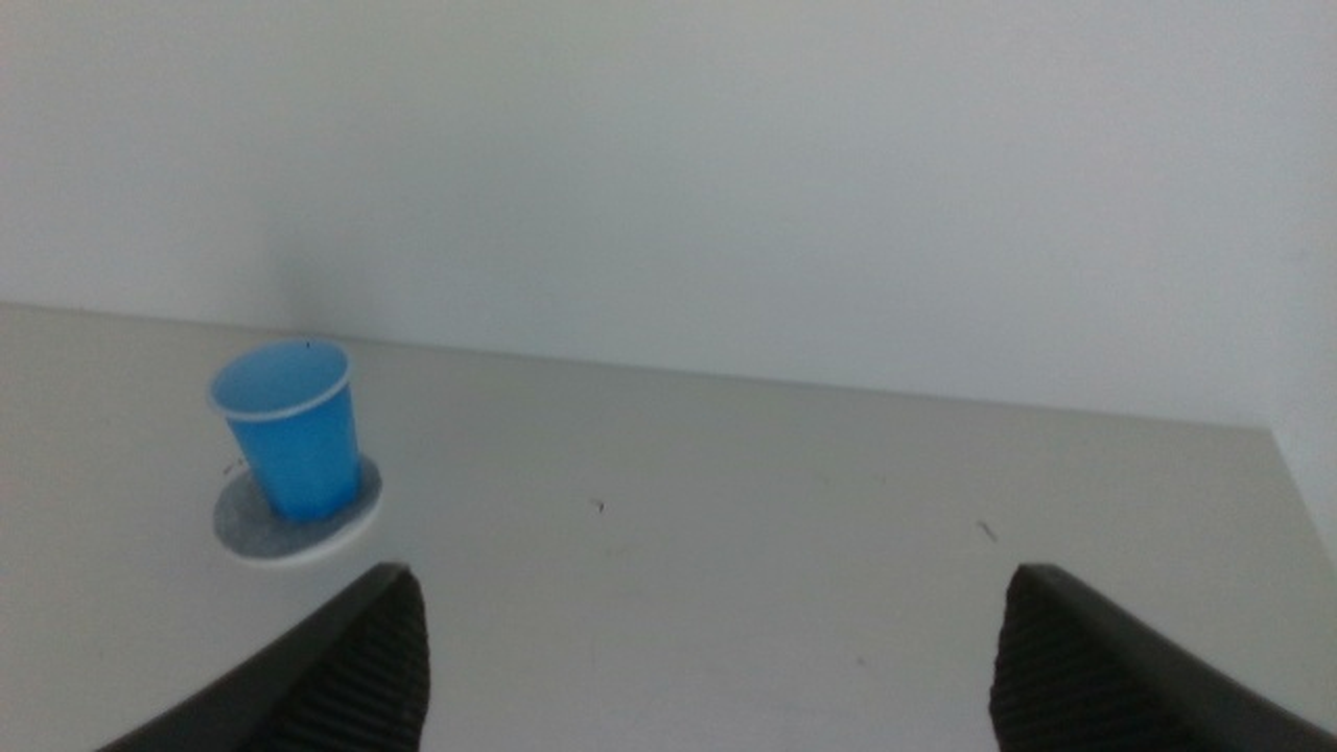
The actual length of the cup is close to 9.4 centimeters.
The distance between the lens and the cup is 48.3 centimeters.
